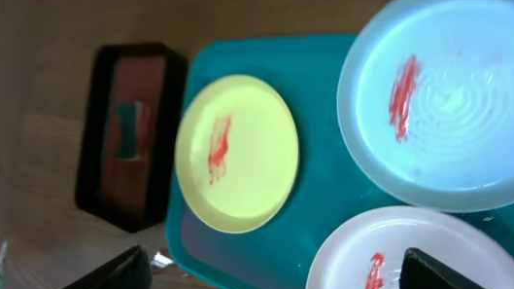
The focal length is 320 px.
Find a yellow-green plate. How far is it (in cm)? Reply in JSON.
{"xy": [238, 154], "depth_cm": 39.2}
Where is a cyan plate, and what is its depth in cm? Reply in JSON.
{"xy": [462, 90], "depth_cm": 26.3}
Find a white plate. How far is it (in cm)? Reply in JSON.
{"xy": [393, 276], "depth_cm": 28.0}
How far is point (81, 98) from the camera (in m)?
0.615
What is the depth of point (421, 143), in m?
0.278
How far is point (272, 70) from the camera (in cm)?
37.8
